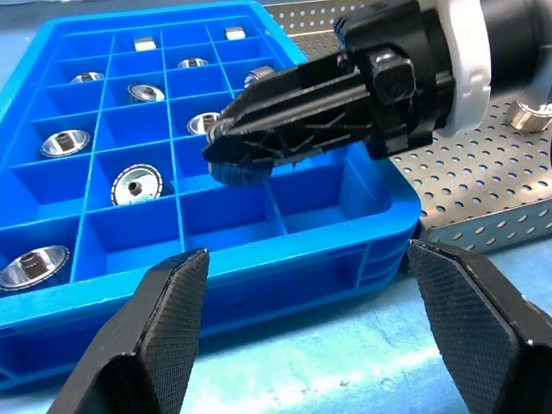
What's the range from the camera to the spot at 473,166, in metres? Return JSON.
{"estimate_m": 0.275}

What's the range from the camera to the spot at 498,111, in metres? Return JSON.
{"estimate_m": 0.336}

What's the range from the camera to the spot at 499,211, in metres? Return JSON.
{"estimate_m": 0.217}

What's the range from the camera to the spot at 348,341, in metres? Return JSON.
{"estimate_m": 0.186}

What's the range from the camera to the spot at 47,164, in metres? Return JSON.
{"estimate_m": 0.200}

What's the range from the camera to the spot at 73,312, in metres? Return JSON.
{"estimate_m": 0.127}

